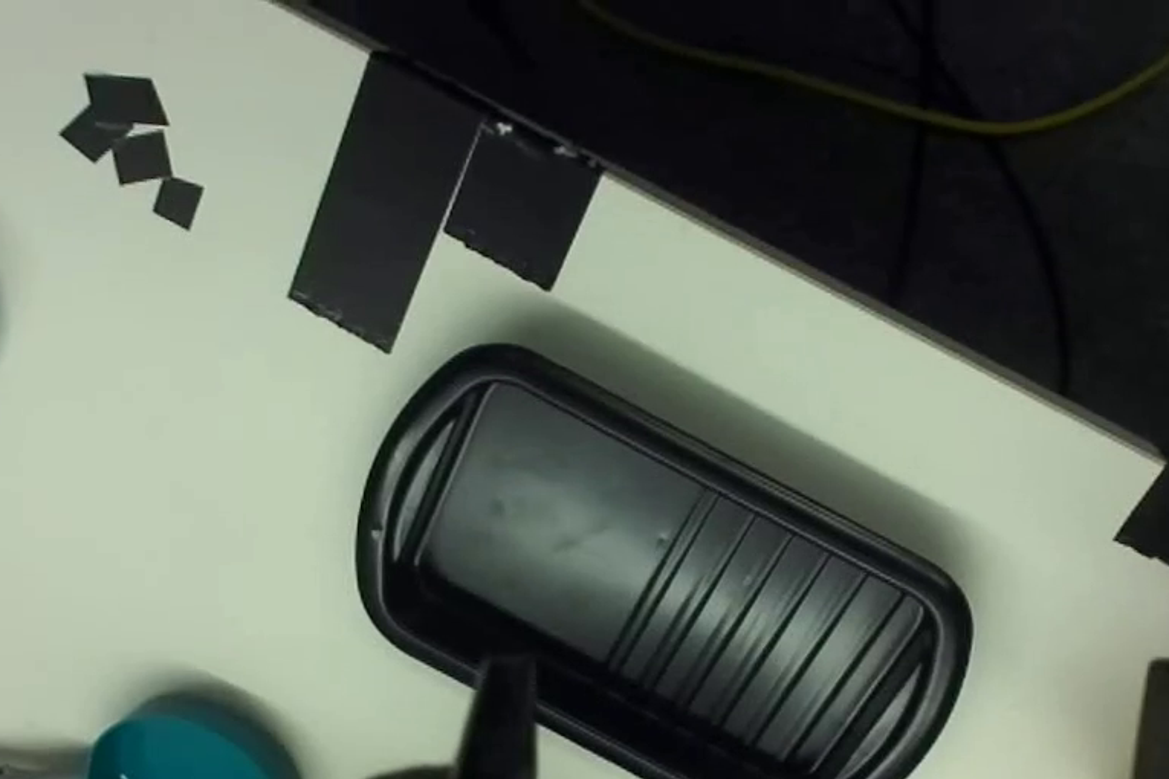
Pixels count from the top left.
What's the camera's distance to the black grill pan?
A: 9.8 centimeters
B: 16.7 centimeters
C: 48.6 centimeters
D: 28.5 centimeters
C: 48.6 centimeters
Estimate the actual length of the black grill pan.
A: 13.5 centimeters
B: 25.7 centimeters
B: 25.7 centimeters
